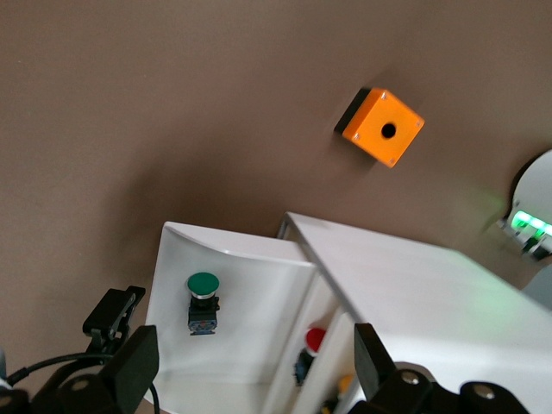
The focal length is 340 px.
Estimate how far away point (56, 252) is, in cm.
46.3
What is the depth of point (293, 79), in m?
0.44
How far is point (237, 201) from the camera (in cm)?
49.3
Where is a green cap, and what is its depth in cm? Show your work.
Position in the image: (203, 284)
Endpoints: (187, 285), (218, 285)
Size in pixels = 218 - 187 = 31 px
True size ~ 3.8 cm
Distance from the camera = focal length * true size / size in pixels = 340 * 3.8 / 31 = 41.7 cm
